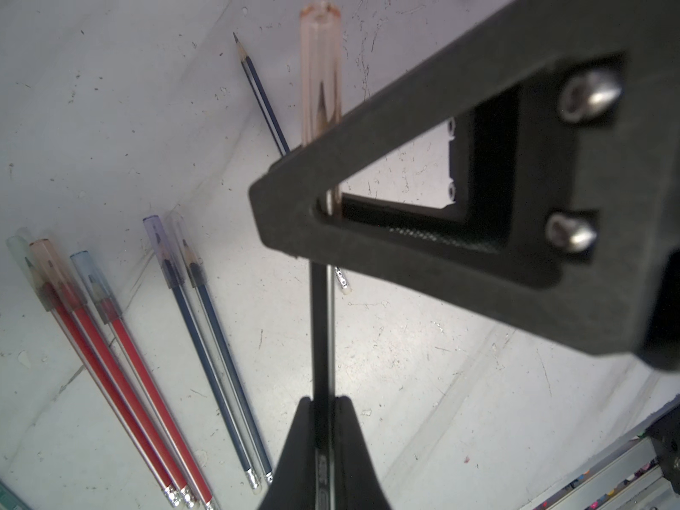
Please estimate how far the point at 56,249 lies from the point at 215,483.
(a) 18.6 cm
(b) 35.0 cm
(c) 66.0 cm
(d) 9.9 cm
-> a
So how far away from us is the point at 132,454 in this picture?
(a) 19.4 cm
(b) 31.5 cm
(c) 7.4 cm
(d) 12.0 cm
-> a
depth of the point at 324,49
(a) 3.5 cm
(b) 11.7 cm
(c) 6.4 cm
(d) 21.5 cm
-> c
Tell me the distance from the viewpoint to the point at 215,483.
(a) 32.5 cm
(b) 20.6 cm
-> b
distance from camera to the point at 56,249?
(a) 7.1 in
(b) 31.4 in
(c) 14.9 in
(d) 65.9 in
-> a
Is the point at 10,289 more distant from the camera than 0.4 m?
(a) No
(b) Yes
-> a
